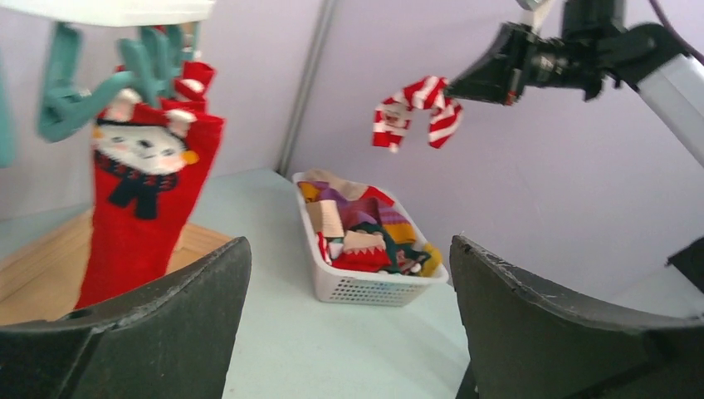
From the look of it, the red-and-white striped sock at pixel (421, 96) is 19in from the camera.
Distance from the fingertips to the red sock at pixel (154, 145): 7in.
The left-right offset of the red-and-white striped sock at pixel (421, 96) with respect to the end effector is 4in to the right.
